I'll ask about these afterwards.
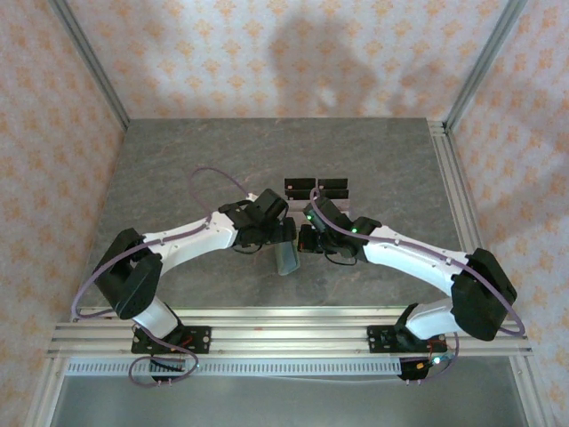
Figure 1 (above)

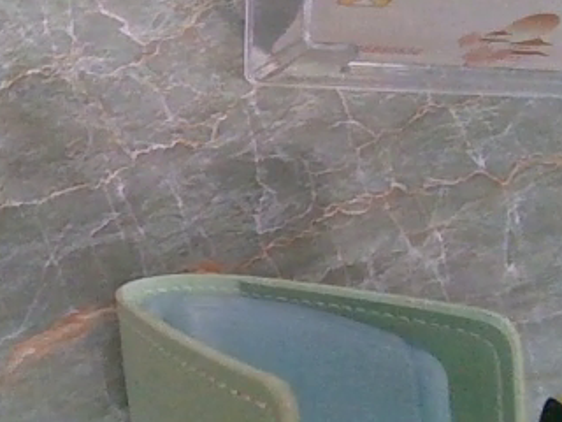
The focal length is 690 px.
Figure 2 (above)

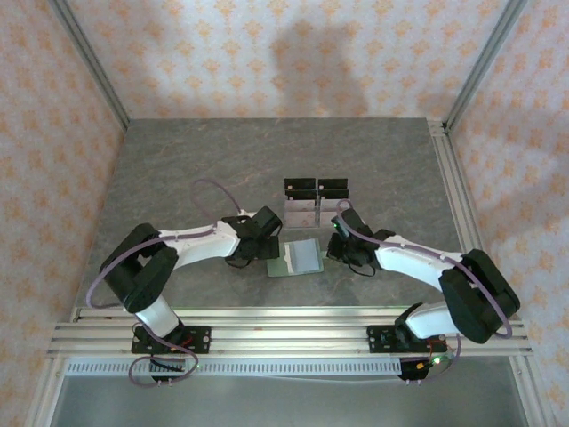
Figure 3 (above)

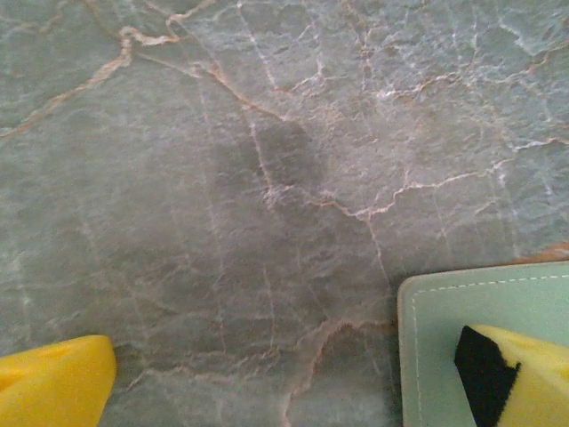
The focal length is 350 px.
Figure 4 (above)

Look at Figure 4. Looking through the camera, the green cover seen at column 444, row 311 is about 100 mm away.
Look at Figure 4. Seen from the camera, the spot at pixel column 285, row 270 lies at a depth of 97 mm.
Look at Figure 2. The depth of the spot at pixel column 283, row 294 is 152 mm.
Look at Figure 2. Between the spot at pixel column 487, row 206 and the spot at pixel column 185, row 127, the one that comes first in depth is the spot at pixel column 185, row 127.
